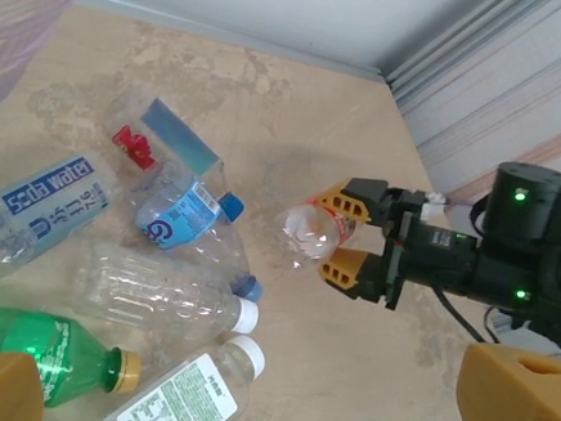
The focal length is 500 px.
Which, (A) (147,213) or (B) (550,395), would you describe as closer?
(B) (550,395)

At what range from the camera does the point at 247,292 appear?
1.592ft

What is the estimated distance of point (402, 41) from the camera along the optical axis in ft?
3.23

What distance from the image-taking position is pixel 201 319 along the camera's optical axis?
0.43 metres

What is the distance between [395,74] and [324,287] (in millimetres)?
563

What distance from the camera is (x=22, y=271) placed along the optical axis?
1.254 feet

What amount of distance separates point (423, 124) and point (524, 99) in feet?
0.60

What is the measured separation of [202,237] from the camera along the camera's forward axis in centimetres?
48.7

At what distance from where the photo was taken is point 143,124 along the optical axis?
0.50 meters

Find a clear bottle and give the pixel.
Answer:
[303, 233]

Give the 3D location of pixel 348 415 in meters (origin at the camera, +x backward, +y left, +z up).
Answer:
(-0.542, -0.070, -0.214)

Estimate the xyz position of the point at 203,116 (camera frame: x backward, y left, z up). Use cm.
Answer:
(-59.4, 9.2, 11.3)

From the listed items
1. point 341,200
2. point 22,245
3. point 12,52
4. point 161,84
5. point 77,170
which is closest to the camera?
point 12,52

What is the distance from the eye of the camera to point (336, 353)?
569 mm

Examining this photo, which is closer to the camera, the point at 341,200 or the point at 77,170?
the point at 77,170

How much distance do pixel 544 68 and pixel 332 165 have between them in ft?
1.29

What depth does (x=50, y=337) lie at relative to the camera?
324mm

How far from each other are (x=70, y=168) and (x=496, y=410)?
1.201 ft
